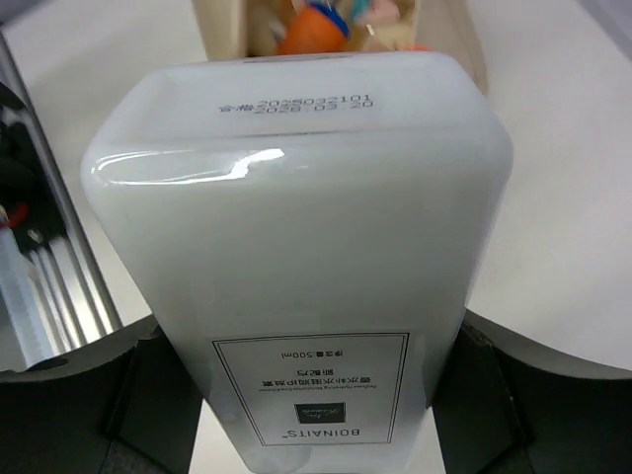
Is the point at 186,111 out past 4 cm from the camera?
Yes

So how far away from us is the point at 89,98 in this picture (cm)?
From the look of it, the point at 89,98 is 58.5 cm from the camera.

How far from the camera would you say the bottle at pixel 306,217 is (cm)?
The bottle at pixel 306,217 sits 6.2 cm from the camera.

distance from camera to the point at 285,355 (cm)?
Looking through the camera, the point at 285,355 is about 8.9 cm away.

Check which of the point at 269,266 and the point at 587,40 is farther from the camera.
As for the point at 269,266 and the point at 587,40, the farther away is the point at 587,40.

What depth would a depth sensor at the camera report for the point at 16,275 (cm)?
From the lens, the point at 16,275 is about 55.0 cm away.

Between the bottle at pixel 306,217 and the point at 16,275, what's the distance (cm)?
The distance of the bottle at pixel 306,217 from the point at 16,275 is about 65.5 cm.

